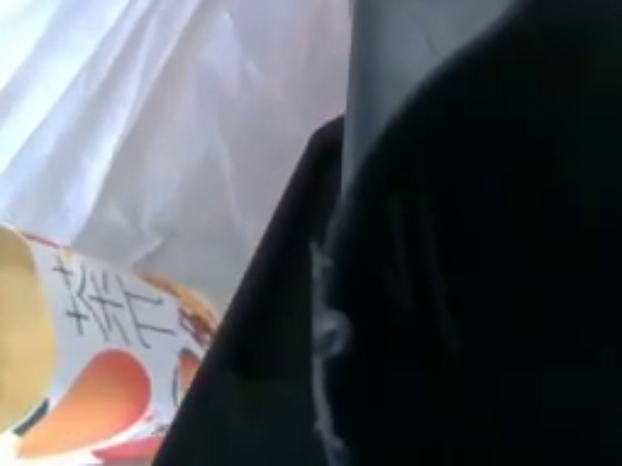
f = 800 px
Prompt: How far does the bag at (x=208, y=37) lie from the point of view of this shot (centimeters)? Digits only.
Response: 32.7

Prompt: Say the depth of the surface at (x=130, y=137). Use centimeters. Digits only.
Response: 33.4

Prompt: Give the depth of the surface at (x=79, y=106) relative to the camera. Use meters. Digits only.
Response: 0.323

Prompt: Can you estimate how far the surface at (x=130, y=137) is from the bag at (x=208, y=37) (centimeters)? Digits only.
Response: 5.2

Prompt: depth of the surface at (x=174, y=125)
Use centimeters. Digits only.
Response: 33.3

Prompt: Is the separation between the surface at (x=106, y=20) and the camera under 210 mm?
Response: no

